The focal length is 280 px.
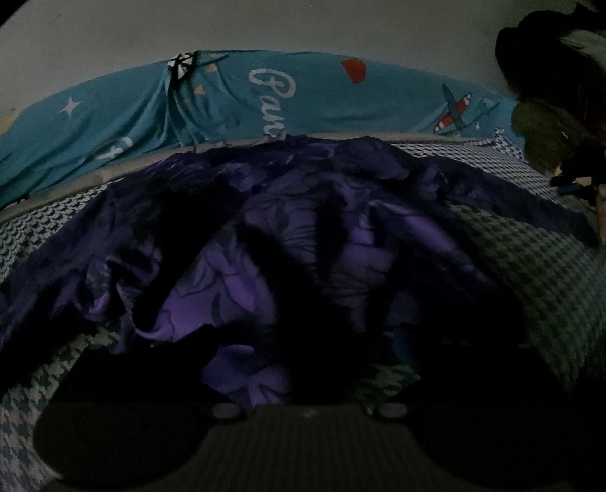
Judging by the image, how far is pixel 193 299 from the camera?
6.26 inches

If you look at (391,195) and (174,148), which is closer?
(391,195)

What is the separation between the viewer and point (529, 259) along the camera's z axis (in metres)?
0.27

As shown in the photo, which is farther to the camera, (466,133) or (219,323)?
(466,133)

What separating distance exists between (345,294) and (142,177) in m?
0.28

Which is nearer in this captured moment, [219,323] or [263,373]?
[263,373]

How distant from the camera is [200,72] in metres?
0.35

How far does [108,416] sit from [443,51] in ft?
2.94

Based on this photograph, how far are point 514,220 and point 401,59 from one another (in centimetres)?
47.1

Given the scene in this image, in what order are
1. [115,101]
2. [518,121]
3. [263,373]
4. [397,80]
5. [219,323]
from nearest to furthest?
[263,373] < [219,323] < [115,101] < [397,80] < [518,121]

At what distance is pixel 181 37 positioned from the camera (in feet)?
1.16

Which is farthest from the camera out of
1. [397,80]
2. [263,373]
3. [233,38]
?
[397,80]

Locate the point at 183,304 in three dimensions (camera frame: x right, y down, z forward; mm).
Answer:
(-75, 26, 157)

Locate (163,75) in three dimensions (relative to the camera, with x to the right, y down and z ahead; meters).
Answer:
(-0.229, -0.291, 0.331)

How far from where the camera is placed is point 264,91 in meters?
0.41

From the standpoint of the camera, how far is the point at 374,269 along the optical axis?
0.17 meters

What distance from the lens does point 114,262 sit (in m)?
0.16

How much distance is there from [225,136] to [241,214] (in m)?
0.28

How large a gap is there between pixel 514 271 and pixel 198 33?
60.9 centimetres

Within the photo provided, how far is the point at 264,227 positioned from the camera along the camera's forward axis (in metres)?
0.19

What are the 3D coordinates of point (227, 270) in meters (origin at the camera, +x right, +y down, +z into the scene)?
(-0.051, 0.006, 0.170)

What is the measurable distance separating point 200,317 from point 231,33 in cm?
51.4

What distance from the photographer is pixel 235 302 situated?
16.0cm
